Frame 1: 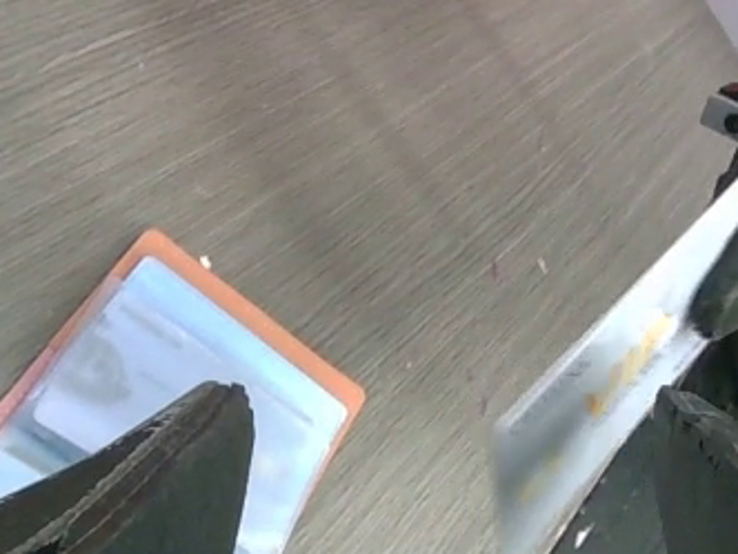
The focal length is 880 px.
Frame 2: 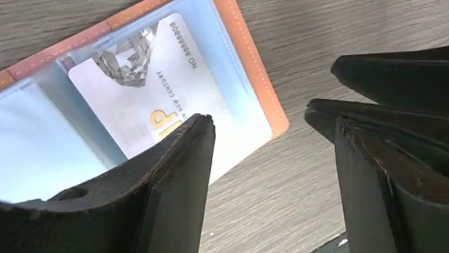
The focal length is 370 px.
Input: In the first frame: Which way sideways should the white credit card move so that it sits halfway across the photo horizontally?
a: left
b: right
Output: a: left
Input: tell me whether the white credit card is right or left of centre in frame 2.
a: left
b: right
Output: a: left
